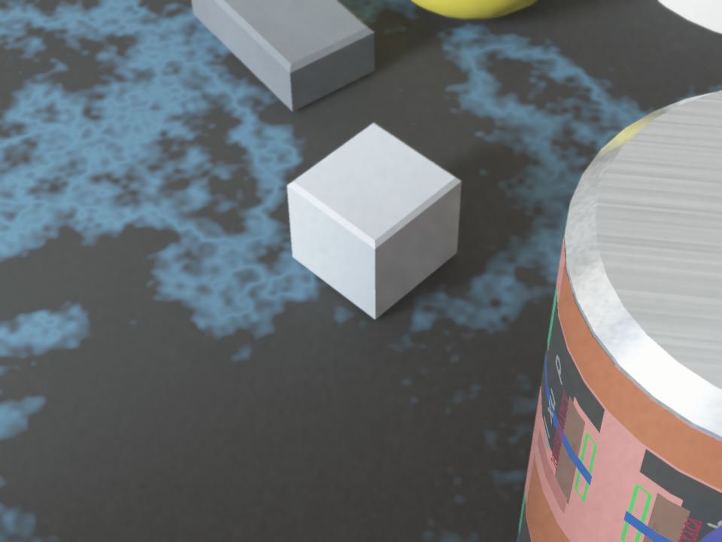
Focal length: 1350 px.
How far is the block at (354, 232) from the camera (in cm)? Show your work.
Physical size ~ 4.2 cm
Opposite edges: (309, 270), (437, 165)
Size in the image = sqrt((437 - 309)**2 + (270 - 165)**2) = 166 px
Distance = focal length * physical size / size in the image = 1350 * 4.2 / 166 = 34.2 cm
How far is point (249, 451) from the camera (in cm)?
30.4
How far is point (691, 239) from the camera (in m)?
0.197
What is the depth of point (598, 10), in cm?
40.2
